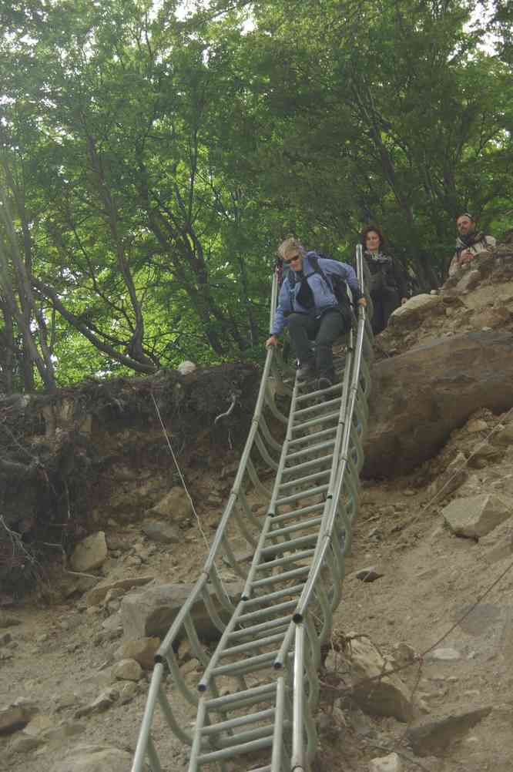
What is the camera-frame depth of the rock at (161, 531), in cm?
1410.0
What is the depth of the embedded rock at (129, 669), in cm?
1150.0
